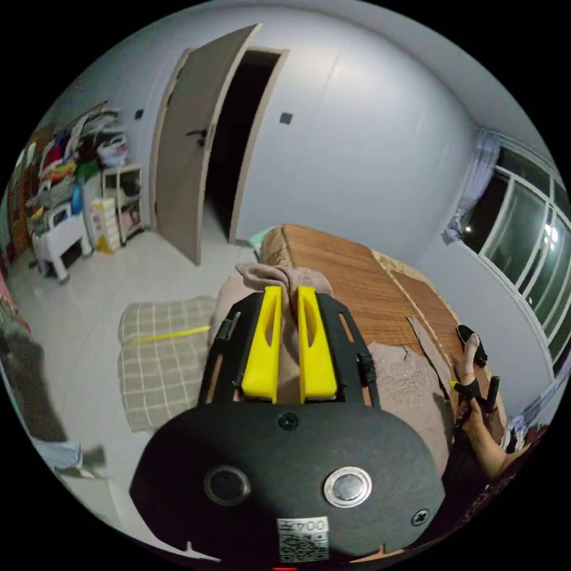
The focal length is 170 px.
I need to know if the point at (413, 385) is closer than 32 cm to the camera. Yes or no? no
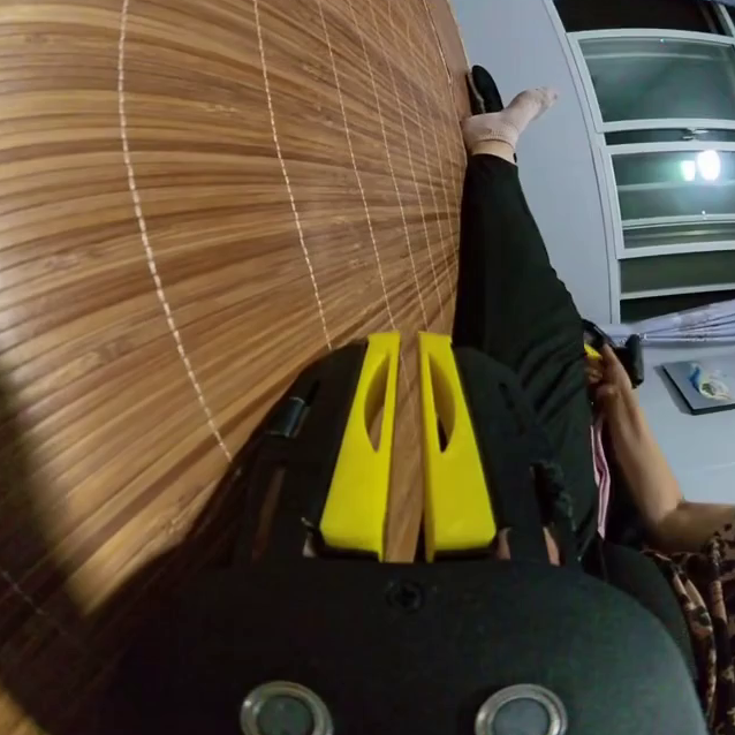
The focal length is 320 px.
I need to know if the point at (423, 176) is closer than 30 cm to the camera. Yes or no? no
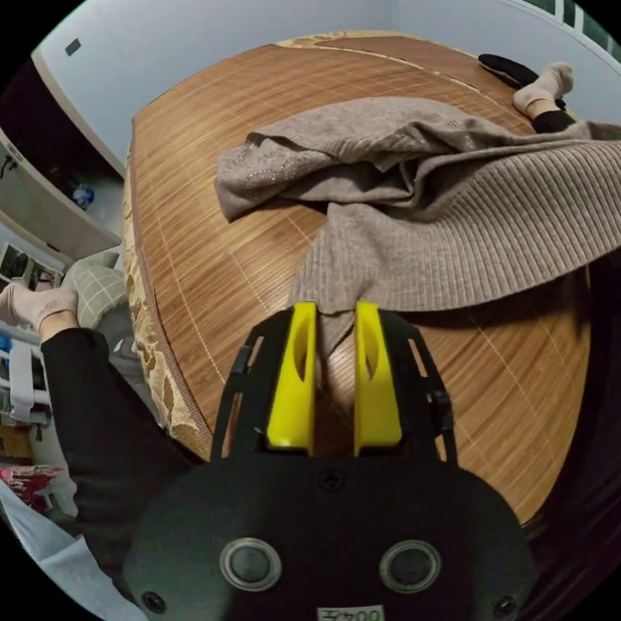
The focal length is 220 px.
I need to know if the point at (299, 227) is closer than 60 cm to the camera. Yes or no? yes
